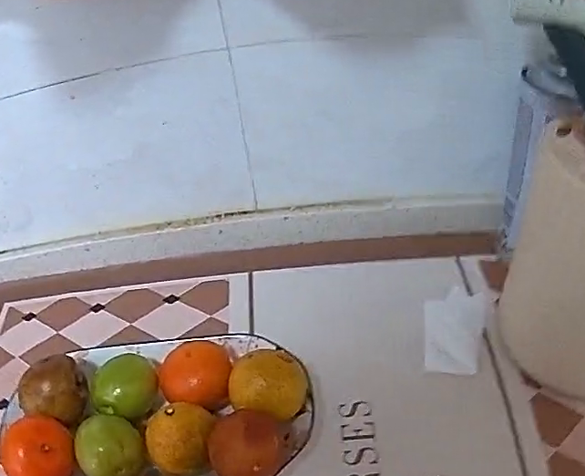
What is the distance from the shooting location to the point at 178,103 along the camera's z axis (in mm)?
520

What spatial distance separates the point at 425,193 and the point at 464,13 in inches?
8.20

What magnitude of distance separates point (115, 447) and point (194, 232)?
27.4 cm

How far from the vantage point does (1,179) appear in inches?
21.35

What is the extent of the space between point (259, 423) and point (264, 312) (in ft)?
0.61

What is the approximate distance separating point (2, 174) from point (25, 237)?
90mm

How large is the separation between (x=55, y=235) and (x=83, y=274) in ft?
0.19

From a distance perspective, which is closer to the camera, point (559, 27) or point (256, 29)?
point (559, 27)

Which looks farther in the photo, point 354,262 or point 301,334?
point 354,262

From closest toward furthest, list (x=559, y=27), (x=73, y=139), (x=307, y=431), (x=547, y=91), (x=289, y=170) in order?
(x=559, y=27), (x=307, y=431), (x=547, y=91), (x=73, y=139), (x=289, y=170)

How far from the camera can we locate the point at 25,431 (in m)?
0.38

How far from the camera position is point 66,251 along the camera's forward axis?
60.0 cm

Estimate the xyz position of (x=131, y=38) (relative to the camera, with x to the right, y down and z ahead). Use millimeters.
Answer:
(-133, -185, 471)

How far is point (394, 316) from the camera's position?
541 millimetres

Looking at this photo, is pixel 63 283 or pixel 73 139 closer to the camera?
pixel 73 139

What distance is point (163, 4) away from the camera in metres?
0.45

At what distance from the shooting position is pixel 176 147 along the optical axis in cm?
55.1

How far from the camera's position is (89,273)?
0.62 meters

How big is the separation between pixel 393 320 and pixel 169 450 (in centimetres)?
25.5

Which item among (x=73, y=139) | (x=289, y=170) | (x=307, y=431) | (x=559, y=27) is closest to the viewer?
(x=559, y=27)

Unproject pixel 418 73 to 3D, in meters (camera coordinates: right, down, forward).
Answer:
(0.123, -0.161, 0.518)

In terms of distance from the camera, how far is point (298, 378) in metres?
0.42

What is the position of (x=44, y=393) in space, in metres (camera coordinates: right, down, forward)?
(-0.202, 0.122, 0.414)
